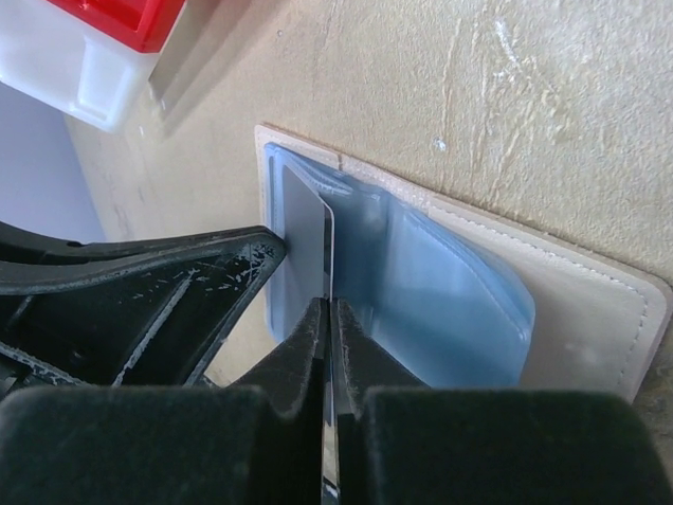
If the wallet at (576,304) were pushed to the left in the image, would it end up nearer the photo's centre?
yes
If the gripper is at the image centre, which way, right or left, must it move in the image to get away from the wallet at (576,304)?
left
